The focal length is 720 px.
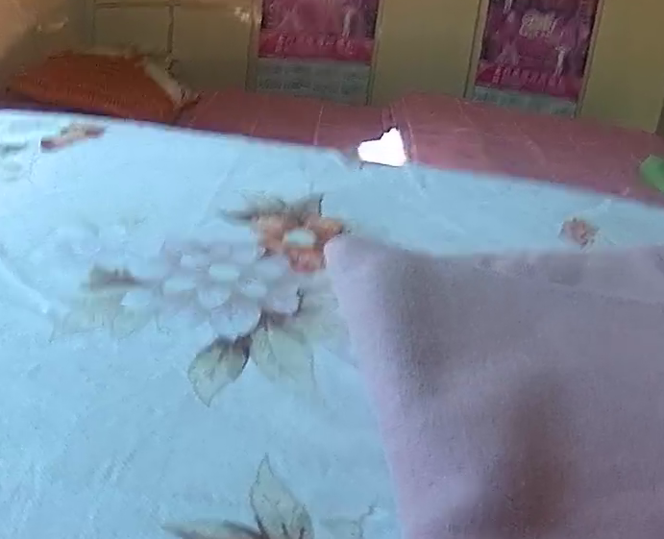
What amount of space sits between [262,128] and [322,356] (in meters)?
1.509

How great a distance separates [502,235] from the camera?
397 millimetres

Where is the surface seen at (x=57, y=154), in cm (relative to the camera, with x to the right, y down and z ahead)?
(-17.0, -7.8, 42.4)

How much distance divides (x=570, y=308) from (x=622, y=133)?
1802 millimetres

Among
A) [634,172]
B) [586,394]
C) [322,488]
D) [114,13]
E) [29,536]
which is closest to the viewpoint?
[29,536]

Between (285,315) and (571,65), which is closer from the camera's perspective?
(285,315)

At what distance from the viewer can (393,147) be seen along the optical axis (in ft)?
5.092

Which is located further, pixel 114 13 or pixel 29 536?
pixel 114 13

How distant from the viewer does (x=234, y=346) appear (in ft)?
0.880

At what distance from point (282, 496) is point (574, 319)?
0.169m

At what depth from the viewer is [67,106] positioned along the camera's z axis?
1.508 metres

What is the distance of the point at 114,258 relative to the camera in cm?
32.2

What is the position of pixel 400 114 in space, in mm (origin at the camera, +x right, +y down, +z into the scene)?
(167, -395, 1785)

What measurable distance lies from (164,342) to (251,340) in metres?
0.033

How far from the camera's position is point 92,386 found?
238mm

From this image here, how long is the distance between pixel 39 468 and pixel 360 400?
11.0cm

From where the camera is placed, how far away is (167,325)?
0.276 meters

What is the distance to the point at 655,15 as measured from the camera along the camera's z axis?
231.8 cm

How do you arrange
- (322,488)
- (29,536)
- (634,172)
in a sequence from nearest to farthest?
(29,536) < (322,488) < (634,172)

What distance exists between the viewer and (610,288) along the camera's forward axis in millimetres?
343

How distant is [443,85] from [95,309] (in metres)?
2.324

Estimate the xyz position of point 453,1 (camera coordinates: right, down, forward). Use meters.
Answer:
(0.398, -0.938, 2.329)

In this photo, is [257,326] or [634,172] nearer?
[257,326]
